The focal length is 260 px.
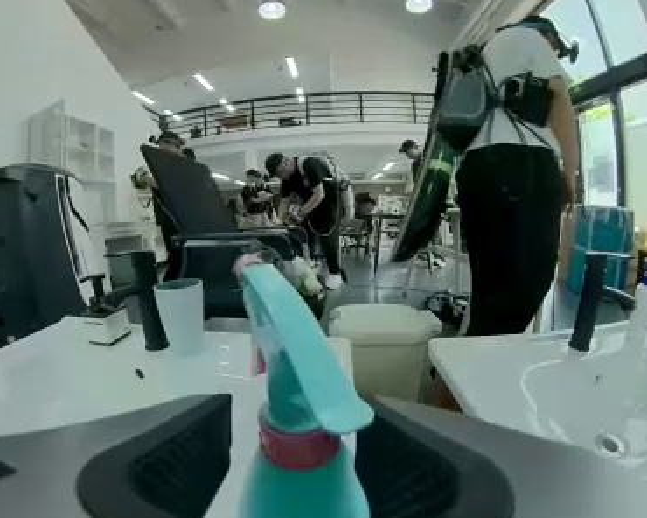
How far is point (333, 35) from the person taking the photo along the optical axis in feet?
15.525

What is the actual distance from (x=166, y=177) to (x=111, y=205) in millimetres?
2507

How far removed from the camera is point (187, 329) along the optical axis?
15.01 inches

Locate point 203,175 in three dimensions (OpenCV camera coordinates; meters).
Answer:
(-0.514, -0.367, 1.054)

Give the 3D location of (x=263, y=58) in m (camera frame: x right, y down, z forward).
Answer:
(-1.217, -4.362, 4.883)

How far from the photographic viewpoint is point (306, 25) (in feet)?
14.920

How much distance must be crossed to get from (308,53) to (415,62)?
7.614 ft

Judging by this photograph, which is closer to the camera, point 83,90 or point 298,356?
point 298,356

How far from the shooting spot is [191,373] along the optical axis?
1.141ft

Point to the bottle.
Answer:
(305,503)

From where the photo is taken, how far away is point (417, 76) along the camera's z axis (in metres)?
5.105

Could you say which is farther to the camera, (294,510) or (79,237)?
(79,237)

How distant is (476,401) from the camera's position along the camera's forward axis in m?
0.292

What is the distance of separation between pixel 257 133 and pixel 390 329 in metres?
5.670

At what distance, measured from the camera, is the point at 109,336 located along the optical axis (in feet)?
1.283

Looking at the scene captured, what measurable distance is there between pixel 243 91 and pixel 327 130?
2174 mm

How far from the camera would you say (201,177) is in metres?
1.029

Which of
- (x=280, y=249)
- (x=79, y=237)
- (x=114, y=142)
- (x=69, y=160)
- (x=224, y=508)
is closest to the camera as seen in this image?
(x=224, y=508)
